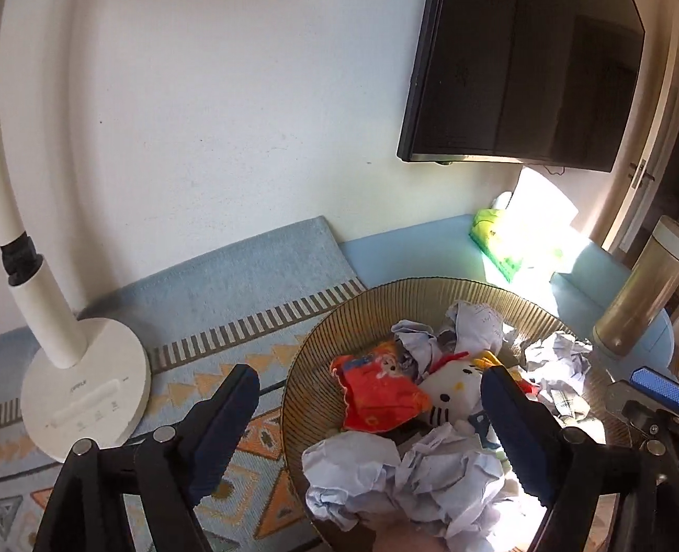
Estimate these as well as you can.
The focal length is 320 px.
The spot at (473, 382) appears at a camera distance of 19.0 cm.
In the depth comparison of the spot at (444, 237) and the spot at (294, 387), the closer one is the spot at (294, 387).
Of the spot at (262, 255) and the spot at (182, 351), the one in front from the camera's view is the spot at (182, 351).
